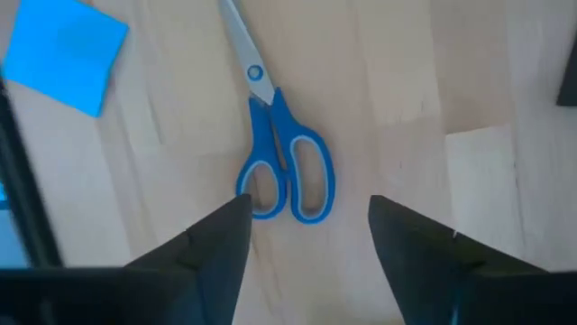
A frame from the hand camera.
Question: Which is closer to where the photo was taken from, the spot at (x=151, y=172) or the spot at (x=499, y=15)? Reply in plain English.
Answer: Looks like the spot at (x=499, y=15).

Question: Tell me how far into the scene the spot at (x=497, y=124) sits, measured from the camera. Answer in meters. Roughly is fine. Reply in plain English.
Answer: The camera is 0.20 metres from the spot at (x=497, y=124).

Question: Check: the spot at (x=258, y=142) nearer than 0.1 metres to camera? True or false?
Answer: False.

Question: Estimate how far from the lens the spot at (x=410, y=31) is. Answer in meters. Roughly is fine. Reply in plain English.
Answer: I'd estimate 0.20 metres.

